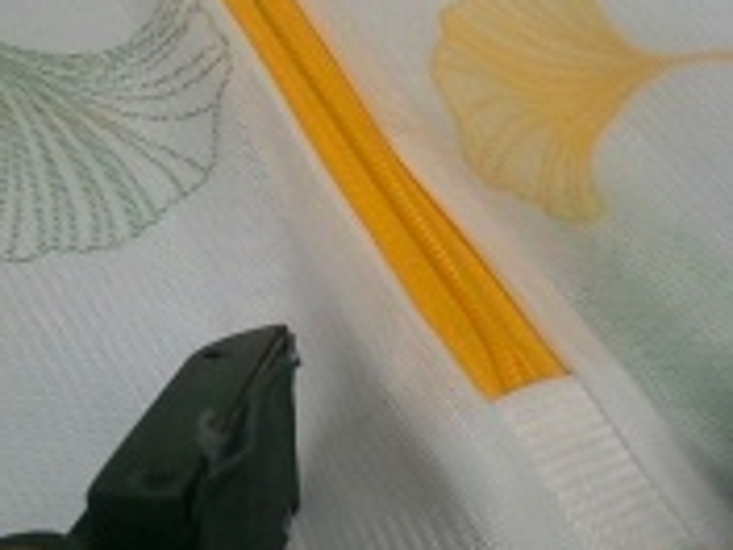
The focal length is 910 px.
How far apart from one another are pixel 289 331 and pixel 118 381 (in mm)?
19

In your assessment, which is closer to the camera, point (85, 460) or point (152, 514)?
point (152, 514)

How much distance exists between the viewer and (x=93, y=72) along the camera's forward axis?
0.126 meters

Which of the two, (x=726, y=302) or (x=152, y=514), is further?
(x=726, y=302)

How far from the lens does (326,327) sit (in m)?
0.099

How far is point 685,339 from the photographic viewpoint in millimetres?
94

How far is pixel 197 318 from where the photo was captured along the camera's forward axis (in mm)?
103

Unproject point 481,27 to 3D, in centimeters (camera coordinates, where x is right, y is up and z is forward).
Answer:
(1.6, 3.3, 12.4)

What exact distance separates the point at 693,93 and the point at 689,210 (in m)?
0.019

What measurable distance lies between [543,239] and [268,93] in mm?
40

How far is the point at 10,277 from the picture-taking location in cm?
10.7

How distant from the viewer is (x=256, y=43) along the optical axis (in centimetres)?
12.3

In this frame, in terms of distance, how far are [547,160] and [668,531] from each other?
4.7cm

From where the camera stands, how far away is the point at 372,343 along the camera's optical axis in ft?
0.314

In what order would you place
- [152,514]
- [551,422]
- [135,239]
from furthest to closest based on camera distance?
[135,239]
[551,422]
[152,514]

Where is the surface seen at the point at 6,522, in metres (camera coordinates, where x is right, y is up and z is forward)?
(-0.036, -0.025, 0.093)

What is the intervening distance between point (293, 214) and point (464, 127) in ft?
0.080

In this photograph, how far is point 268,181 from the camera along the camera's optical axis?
0.110 metres

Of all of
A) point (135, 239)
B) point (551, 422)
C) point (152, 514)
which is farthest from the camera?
point (135, 239)

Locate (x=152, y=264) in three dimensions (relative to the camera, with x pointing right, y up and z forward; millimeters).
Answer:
(-24, 1, 106)

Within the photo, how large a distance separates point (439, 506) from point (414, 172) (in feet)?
0.133

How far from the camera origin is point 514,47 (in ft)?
0.396
